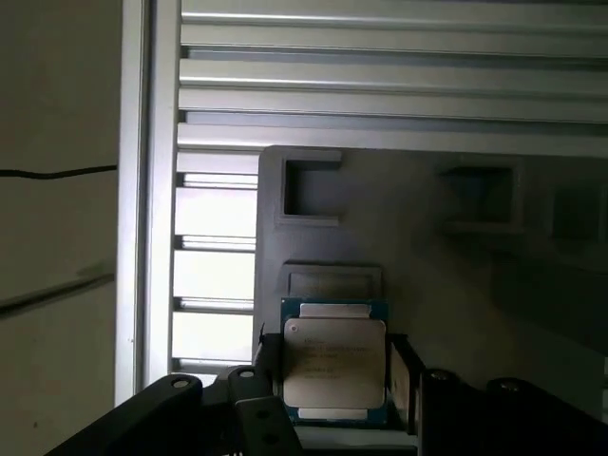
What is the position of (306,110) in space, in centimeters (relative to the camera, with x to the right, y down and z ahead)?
(0.1, -7.6, 23.4)

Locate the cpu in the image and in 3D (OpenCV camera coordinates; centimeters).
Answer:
(334,372), at (1.2, 5.8, 15.4)

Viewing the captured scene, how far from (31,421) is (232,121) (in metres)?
1.322

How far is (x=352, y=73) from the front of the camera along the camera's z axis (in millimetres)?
232

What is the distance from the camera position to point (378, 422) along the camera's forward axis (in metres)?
0.156

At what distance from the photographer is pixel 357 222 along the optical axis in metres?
0.229

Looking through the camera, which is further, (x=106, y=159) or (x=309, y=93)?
(x=106, y=159)

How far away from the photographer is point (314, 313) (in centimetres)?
15.8

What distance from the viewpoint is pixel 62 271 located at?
3.535 ft

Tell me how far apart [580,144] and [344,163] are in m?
0.148

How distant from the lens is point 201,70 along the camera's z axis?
0.234 m

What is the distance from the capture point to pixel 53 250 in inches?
42.34

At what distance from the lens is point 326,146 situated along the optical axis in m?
0.233

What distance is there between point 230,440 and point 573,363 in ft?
0.747

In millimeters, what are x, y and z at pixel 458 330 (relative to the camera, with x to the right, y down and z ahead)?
(95, 60, 230)

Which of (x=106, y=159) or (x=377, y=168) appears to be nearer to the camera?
(x=377, y=168)

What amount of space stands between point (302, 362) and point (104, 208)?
1084mm
